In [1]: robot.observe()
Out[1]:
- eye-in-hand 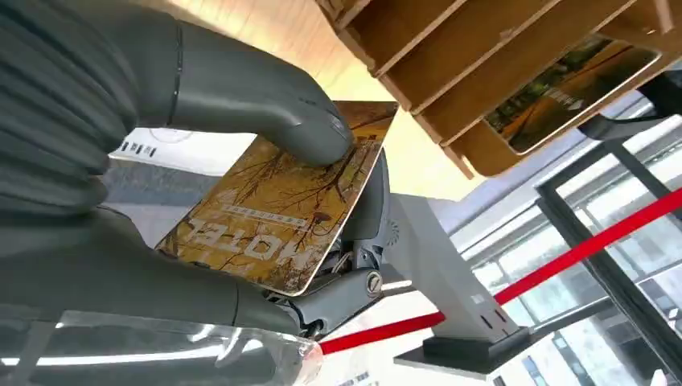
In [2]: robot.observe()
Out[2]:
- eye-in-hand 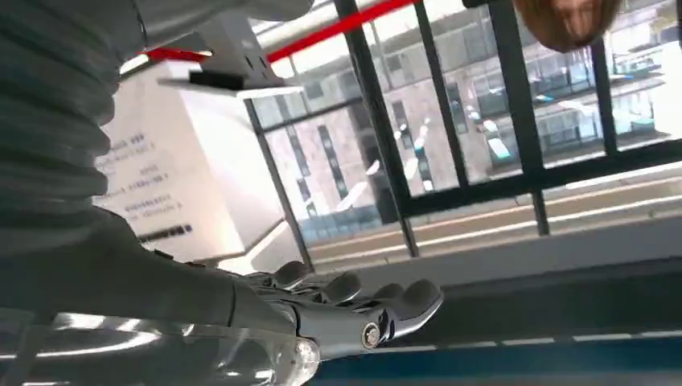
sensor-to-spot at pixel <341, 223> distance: 3.53 m
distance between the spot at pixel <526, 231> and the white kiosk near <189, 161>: 2.96 m
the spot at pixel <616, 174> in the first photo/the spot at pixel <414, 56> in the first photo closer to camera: the spot at pixel <414, 56> in the first photo
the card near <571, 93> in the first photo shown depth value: 0.13 m
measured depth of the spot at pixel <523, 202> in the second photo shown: 2.97 m
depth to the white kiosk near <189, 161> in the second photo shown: 2.90 m
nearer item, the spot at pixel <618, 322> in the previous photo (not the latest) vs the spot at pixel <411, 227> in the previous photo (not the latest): the spot at pixel <411, 227> in the previous photo (not the latest)
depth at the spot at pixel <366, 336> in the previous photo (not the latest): 0.98 m
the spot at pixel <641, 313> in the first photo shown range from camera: 2.31 m
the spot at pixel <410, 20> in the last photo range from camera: 2.84 m
